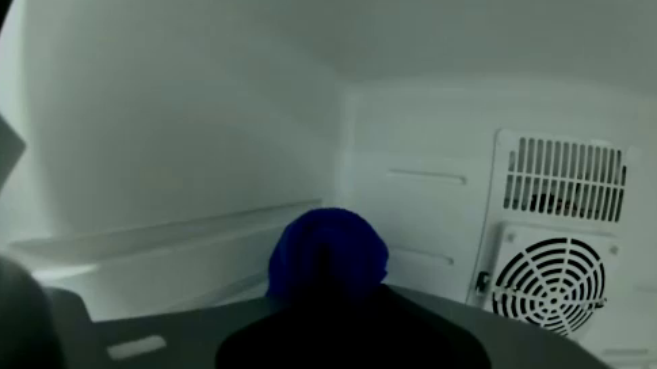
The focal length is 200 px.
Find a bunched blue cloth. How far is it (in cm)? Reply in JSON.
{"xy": [324, 246], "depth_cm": 9.8}
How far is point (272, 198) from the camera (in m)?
0.119
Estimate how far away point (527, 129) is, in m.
0.106
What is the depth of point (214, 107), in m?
0.081
